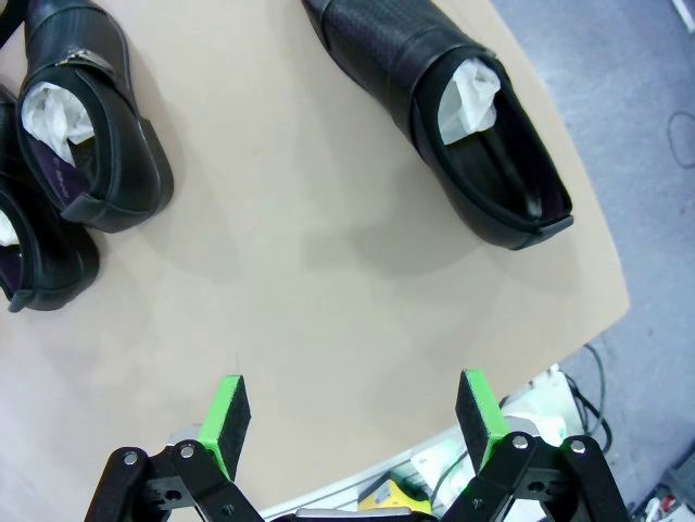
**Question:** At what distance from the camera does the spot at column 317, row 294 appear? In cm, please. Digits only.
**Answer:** 31.5

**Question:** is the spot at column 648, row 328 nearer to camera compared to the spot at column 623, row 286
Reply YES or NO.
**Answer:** NO

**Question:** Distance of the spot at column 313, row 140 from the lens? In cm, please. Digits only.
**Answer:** 28.7

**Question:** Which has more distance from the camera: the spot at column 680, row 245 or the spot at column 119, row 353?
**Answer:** spot at column 680, row 245

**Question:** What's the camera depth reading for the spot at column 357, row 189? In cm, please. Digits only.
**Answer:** 29.6

